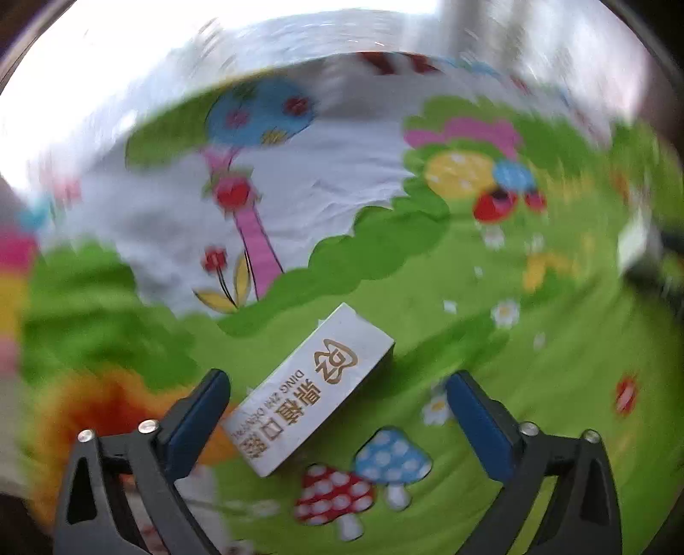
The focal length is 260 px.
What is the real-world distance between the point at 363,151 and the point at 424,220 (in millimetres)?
84

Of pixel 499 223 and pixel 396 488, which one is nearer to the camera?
pixel 396 488

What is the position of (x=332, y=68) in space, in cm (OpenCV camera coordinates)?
(-0.5, -22.3, 18.9)

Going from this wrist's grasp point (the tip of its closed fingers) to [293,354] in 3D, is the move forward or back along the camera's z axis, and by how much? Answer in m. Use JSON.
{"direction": "back", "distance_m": 0.021}

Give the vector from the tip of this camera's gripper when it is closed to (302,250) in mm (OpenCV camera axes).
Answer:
(-20, -61, 23)

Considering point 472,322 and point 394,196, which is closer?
point 472,322

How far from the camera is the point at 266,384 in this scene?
10.4 cm

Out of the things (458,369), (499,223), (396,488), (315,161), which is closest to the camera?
(396,488)

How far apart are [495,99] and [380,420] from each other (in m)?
0.375

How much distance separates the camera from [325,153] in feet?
0.619

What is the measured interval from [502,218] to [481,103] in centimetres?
18.8

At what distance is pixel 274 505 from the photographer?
0.295 ft

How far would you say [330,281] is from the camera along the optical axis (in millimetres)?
144

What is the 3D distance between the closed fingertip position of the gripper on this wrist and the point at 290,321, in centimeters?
3.2

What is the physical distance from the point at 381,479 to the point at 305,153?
219 mm

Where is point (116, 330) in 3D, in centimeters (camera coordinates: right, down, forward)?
(-12.0, 1.9, 10.4)

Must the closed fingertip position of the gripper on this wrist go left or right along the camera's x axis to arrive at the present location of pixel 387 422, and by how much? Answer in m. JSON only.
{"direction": "right", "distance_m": 0.023}

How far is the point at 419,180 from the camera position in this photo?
7.06 inches

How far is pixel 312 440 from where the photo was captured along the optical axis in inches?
4.10

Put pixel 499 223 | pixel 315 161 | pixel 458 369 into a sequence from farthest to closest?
pixel 315 161 → pixel 499 223 → pixel 458 369

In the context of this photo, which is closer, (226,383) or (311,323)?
(226,383)

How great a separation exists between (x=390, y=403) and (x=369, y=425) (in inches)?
0.55

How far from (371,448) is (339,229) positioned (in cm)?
12.3

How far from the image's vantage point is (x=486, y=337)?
12.2 centimetres

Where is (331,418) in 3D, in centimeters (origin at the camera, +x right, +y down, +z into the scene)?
(-0.3, 5.2, 10.3)

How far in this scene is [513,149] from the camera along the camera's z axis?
0.663ft

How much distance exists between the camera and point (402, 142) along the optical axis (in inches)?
8.00
